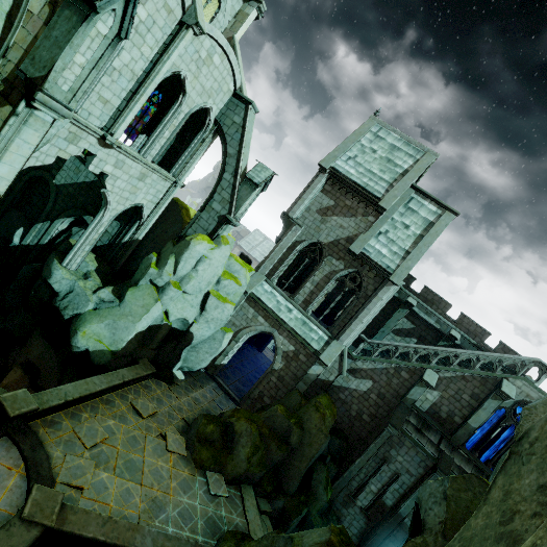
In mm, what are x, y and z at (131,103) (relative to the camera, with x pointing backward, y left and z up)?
(-13884, 6179, 7417)

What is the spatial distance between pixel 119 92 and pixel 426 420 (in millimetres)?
23669

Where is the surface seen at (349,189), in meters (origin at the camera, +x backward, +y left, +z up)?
(-22.39, -5.07, 5.71)

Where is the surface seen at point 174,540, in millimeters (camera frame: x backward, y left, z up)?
(-11124, 3234, -8625)

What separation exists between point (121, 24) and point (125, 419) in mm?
14597

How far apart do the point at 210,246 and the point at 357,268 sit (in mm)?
9726

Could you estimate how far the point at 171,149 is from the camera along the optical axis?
66.0ft

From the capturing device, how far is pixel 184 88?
16.1 metres

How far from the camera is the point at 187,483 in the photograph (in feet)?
46.5

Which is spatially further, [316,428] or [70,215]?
[70,215]

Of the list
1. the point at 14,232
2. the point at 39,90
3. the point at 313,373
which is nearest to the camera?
the point at 39,90

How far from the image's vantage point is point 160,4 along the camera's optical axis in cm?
1255

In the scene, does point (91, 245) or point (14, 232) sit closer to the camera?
point (91, 245)

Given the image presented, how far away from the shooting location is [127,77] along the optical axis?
1349cm

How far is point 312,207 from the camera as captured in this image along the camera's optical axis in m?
23.0

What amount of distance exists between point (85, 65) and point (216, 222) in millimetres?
11353

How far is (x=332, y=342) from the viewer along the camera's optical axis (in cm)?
2149

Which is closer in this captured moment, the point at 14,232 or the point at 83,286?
the point at 83,286

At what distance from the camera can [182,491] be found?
13.7 m

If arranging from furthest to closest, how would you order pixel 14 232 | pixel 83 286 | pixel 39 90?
pixel 14 232 > pixel 83 286 > pixel 39 90

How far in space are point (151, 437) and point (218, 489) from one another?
3.68m

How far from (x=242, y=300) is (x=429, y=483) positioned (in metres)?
15.8

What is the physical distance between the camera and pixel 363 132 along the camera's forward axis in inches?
927
